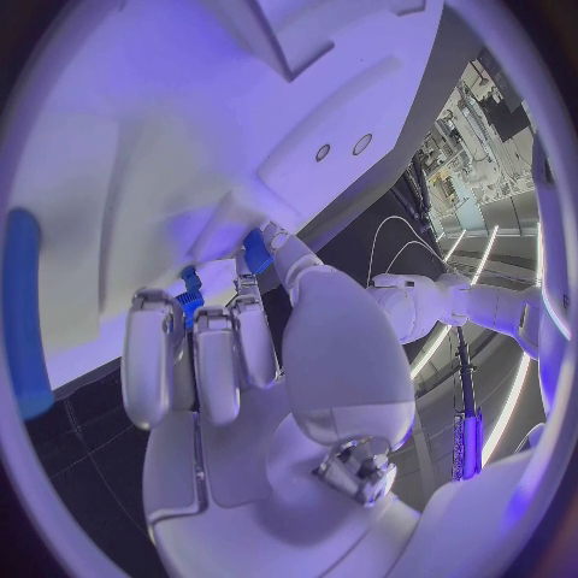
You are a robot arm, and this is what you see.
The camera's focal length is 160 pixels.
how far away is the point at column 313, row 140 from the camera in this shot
The camera is separated from the point at column 313, row 140 by 8cm.
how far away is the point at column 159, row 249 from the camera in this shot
The camera is separated from the point at column 159, row 249 by 8cm.
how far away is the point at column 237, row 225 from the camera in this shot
The camera is separated from the point at column 237, row 225 by 12cm.
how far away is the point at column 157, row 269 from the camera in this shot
The camera is separated from the point at column 157, row 269 by 9cm.
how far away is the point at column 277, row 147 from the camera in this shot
The camera is separated from the point at column 277, row 147 by 8cm.
